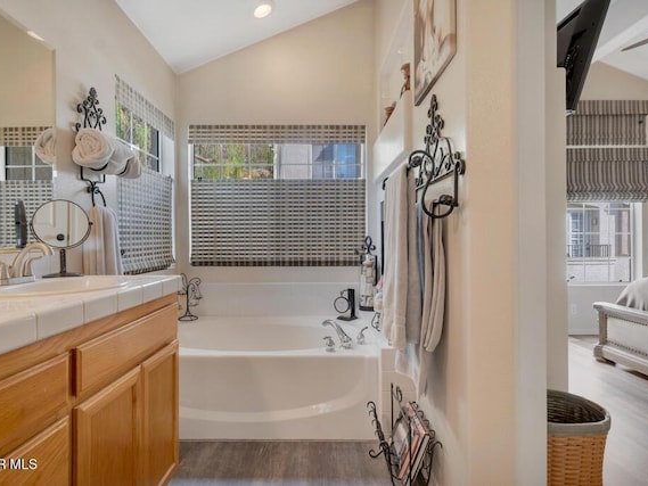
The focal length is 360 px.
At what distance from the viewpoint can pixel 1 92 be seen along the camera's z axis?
1.36 meters

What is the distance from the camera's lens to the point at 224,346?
9.40ft

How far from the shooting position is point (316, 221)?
317cm

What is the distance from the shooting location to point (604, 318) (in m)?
3.36

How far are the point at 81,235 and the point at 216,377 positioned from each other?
3.45 ft

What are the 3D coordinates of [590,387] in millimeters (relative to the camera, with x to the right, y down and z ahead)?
(2032, 1103, 2750)

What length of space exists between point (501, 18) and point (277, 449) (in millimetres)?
2138

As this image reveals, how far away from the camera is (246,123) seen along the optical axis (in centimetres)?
316

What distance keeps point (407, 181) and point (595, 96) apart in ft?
14.3

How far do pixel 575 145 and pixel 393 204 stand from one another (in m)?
3.98

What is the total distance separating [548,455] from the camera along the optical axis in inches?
46.8

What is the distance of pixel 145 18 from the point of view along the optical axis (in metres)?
2.41

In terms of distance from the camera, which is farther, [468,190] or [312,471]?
[312,471]

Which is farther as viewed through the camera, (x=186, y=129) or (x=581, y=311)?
(x=581, y=311)

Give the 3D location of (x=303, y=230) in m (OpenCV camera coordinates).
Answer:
(-0.19, -0.11, 3.16)

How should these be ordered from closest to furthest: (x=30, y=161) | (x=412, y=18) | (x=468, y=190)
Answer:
(x=468, y=190) < (x=30, y=161) < (x=412, y=18)

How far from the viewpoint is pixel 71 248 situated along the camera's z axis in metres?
1.74

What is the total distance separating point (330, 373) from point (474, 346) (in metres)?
1.12

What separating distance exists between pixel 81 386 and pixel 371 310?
7.80ft

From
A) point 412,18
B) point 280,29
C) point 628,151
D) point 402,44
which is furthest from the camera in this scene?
point 628,151

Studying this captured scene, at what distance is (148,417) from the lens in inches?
48.7

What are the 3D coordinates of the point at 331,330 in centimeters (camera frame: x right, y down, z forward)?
(6, 69, 280)

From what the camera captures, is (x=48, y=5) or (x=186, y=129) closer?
(x=48, y=5)
